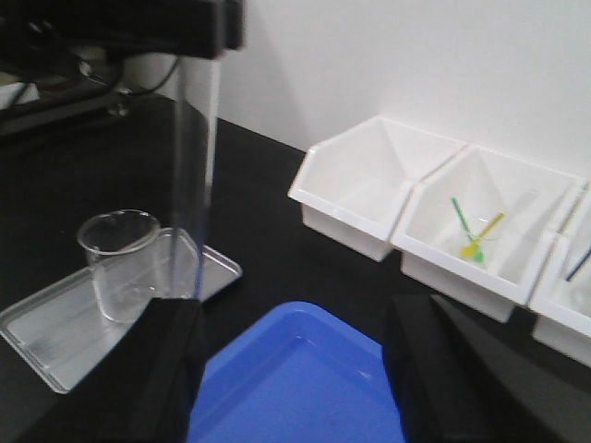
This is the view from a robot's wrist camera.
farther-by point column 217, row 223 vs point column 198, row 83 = 48cm
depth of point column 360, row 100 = 78cm
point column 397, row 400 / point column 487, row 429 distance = 3cm
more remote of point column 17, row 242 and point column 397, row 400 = Point column 17, row 242
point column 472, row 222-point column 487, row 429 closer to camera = Point column 487, row 429
